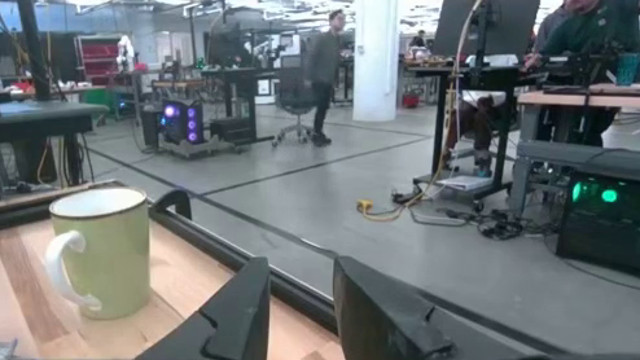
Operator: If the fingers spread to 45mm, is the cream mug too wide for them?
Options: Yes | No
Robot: Yes
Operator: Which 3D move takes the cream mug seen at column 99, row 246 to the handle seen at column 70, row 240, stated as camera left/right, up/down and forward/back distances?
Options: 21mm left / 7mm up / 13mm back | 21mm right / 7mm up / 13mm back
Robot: 21mm left / 7mm up / 13mm back
